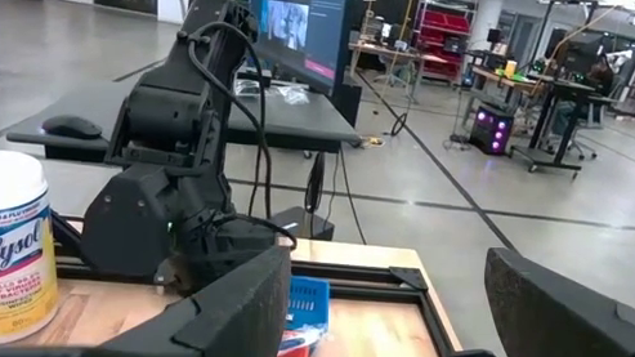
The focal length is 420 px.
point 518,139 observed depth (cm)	492.9
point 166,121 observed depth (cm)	36.9
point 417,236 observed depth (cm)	270.0
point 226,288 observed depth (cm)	8.1
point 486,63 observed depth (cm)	522.8
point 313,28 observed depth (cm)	92.8
